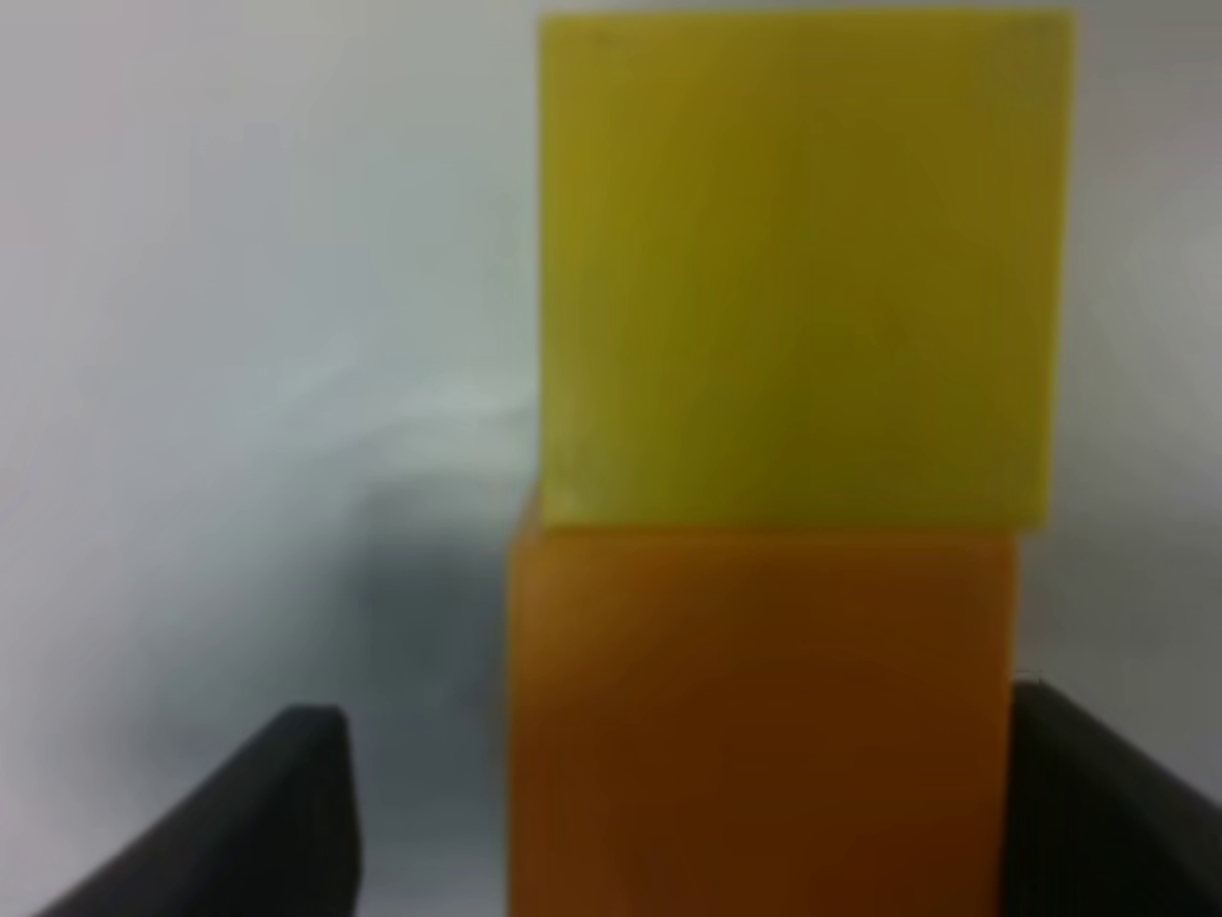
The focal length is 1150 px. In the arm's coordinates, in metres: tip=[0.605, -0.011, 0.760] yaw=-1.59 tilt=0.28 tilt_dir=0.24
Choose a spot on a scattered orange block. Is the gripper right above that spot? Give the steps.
Scattered orange block: at (758, 717)
Going straight down, the gripper lands at: (651, 761)
Error right in the picture ≈ 0.011 m
Error up in the picture ≈ 0.009 m
Picture right, in the arm's axes = (cos(yaw), sin(yaw)) = (cos(-1.59), sin(-1.59)) = (-0.019, -1.000)
Picture up, in the arm's axes = (-sin(yaw), cos(yaw)) = (1.000, -0.019)
Move = error right × picture right + error up × picture up = 0.011 × (-0.019, -1.000) + 0.009 × (1.000, -0.019) = (0.009, -0.011) m
Target = tip + move = (0.605, -0.011) + (0.009, -0.011) = (0.614, -0.022) m
Length of the move = √(0.009² + (-0.011)²) = 0.014 m
Lined up (within 0.02 m)? 0.014 < 0.02, so yes
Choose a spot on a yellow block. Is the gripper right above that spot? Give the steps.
Yellow block: at (799, 268)
Going straight down, the gripper lands at: (651, 761)
Error right in the picture ≈ 0.013 m
Error up in the picture ≈ 0.049 m
Picture right, in the arm's axes = (cos(yaw), sin(yaw)) = (cos(-1.59), sin(-1.59)) = (-0.019, -1.000)
Picture up, in the arm's axes = (-sin(yaw), cos(yaw)) = (1.000, -0.019)
Move = error right × picture right + error up × picture up = 0.013 × (-0.019, -1.000) + 0.049 × (1.000, -0.019) = (0.049, -0.014) m
Target = tip + move = (0.605, -0.011) + (0.049, -0.014) = (0.654, -0.025) m
Length of the move = √(0.049² + (-0.014)²) = 0.051 m
Lined up (within 0.02 m)? 0.051 ≥ 0.02, so no
